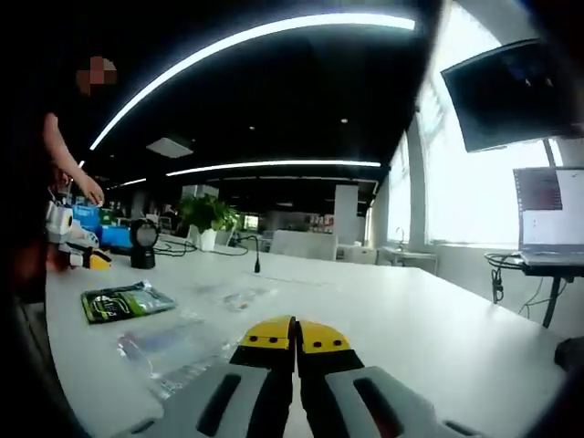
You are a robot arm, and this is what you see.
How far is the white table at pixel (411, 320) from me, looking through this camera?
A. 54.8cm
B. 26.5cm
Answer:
B. 26.5cm
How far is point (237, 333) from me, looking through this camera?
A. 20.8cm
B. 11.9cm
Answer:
A. 20.8cm
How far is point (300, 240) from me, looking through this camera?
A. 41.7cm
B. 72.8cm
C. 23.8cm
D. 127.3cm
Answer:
D. 127.3cm
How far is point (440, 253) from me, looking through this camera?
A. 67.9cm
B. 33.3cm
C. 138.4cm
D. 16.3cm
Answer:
C. 138.4cm
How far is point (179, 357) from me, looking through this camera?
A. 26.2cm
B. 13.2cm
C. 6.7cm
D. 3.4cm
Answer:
B. 13.2cm
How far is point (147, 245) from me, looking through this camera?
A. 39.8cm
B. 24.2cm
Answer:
A. 39.8cm
